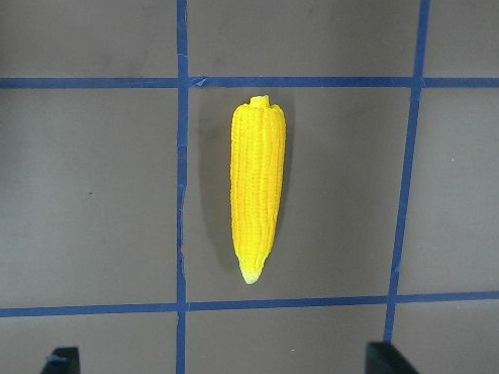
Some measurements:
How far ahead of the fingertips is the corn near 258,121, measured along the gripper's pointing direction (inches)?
10.8 inches
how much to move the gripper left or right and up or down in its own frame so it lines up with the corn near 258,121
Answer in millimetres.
right: 52 millimetres / up: 88 millimetres
